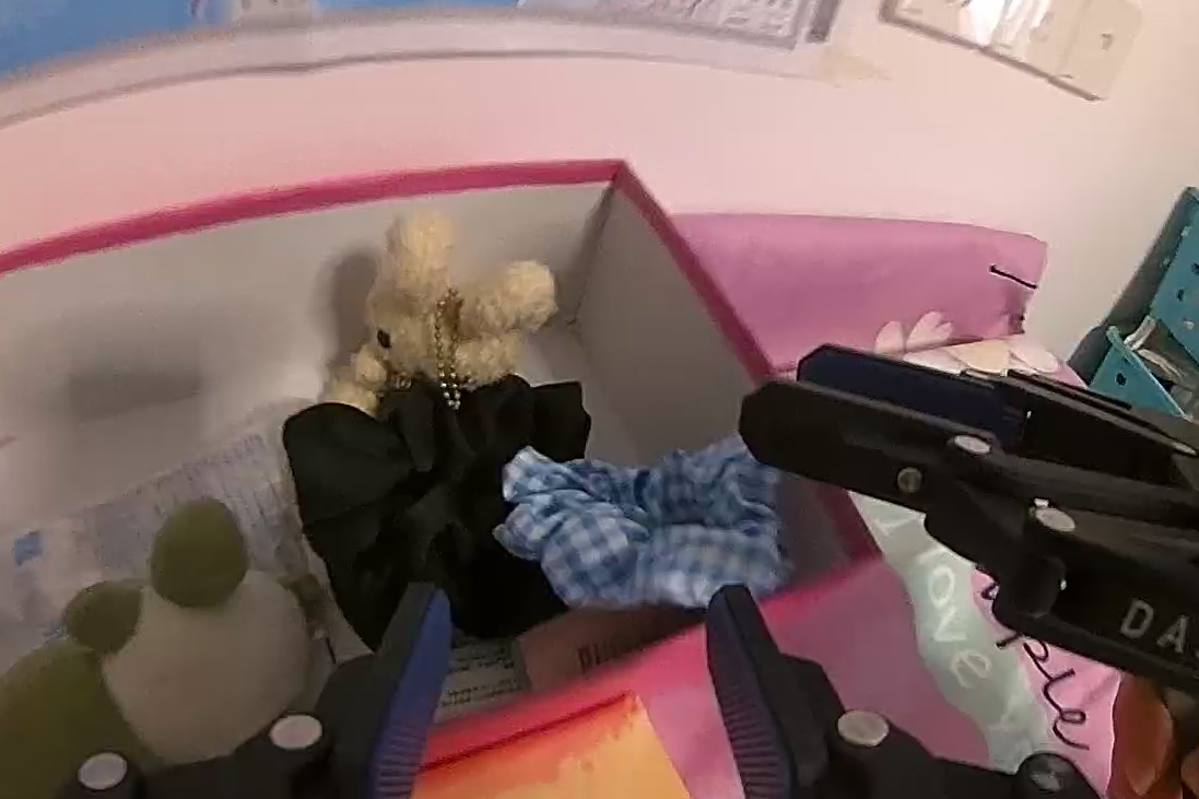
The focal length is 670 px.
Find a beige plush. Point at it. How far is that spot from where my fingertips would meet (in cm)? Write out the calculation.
Where the fingertips would meet: pixel (575, 607), depth ~ 13.1 cm
Beige plush: pixel (435, 327), depth ~ 19.8 cm
Ahead = object depth - fingertip depth = 19.8 - 13.1 = 6.7 cm
Right of the fingertips ~ -4.2 cm
Down from the fingertips ~ -6.6 cm
Straight-line distance = sqrt(ahead**2 + right**2 + down**2) = sqrt(6.7**2 + (-4.2)**2 + (-6.6)**2) = 10.3 cm
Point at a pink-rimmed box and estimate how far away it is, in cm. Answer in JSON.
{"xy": [40, 376], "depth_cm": 20.0}
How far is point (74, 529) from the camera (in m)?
0.188
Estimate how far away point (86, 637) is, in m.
0.140
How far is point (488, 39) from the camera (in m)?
0.221
